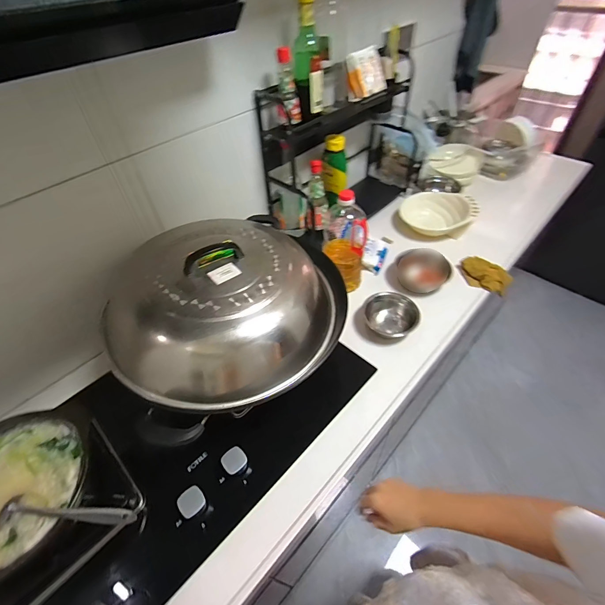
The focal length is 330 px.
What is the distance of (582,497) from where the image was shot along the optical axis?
1.31 m

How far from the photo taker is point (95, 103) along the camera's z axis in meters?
0.56

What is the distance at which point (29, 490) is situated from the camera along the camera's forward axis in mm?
486

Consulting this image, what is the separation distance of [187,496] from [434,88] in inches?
60.32

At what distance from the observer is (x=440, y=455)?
1297mm

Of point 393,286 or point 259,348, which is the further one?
point 393,286

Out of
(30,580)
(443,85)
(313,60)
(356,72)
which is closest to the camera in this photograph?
(30,580)

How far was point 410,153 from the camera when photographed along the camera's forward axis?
1.07m

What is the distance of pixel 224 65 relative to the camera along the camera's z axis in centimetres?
70.6

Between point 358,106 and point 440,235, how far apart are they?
45.1 cm

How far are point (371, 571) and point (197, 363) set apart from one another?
1.07 m

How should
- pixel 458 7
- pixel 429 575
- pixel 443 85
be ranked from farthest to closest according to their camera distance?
1. pixel 443 85
2. pixel 458 7
3. pixel 429 575

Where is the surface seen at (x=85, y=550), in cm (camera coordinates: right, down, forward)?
(-33.5, 38.2, 51.1)

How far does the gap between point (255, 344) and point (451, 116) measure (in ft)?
4.50

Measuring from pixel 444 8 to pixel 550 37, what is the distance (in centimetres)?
126.5

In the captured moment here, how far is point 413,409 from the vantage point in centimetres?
133.2

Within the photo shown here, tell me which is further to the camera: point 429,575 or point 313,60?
point 313,60

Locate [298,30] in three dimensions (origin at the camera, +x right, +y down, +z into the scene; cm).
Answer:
(-0.9, -58.5, 71.0)

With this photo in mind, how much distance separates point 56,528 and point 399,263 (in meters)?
0.86

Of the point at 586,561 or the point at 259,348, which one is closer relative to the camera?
the point at 586,561

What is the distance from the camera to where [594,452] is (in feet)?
4.49

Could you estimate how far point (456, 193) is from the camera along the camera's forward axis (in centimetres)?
109.6

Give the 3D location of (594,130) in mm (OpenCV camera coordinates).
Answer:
(1416, -836, 1602)
